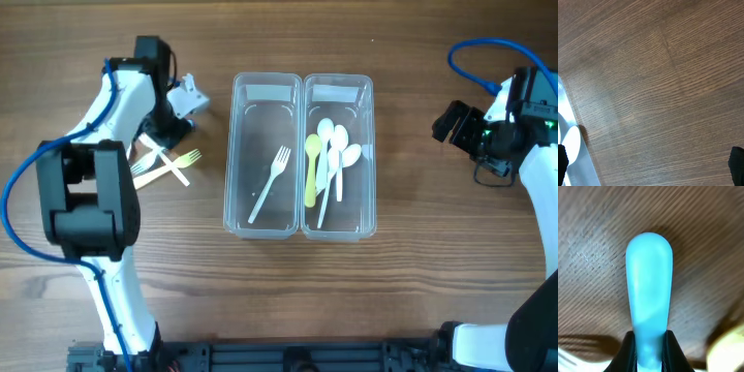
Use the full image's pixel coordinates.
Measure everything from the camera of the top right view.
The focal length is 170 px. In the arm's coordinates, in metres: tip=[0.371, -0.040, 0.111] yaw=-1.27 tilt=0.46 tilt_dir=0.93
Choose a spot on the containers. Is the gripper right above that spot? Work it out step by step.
Containers: pixel (584, 166)
Going straight down, the gripper lands at: (675, 114)
Gap right in the image ≈ -0.141 m
Gap up in the image ≈ -0.091 m
Image right, in the arm's axes = (cos(yaw), sin(yaw)) = (cos(-1.27), sin(-1.27)) = (0.296, -0.955)
Image up, in the arm's axes = (-sin(yaw), cos(yaw)) = (0.955, 0.296)
Move = gap right × image right + gap up × image up = -0.141 × (0.296, -0.955) + (-0.091) × (0.955, 0.296) = (-0.129, 0.108) m
Goal = tip + move = (0.371, -0.040) + (-0.129, 0.108) = (0.242, 0.068) m
Distance to move = √((-0.129)² + 0.108²) = 0.168 m
Lined up (within 0.02 m)? 0.168 ≥ 0.02, so no
